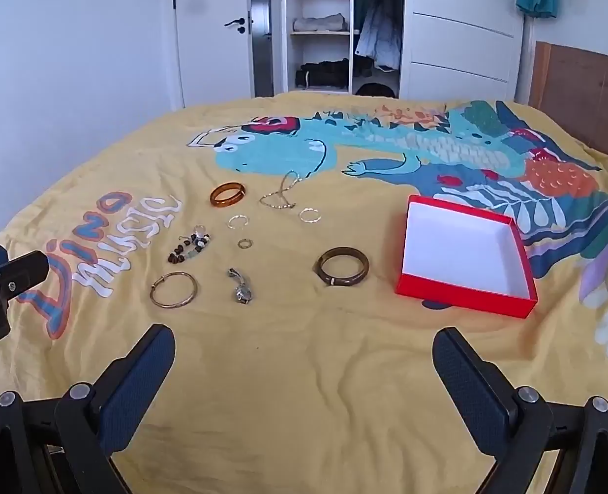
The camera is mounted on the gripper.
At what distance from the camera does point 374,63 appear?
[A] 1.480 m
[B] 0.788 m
A

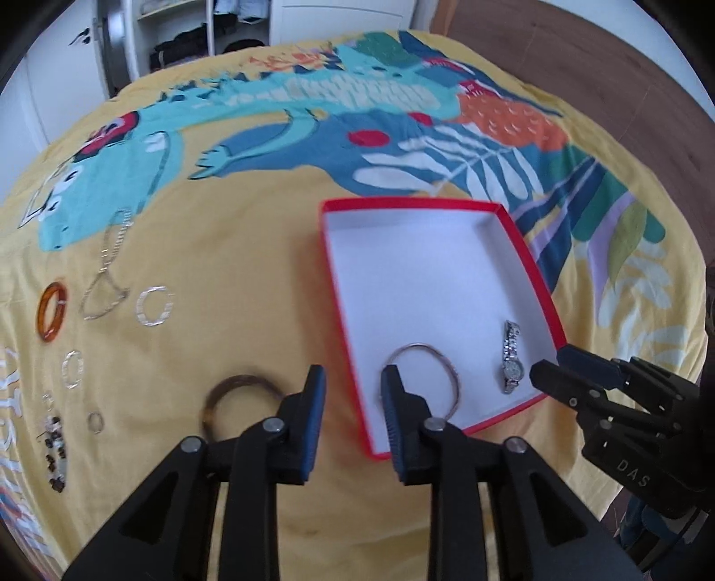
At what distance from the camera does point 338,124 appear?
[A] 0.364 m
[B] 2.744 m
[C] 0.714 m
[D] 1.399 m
A

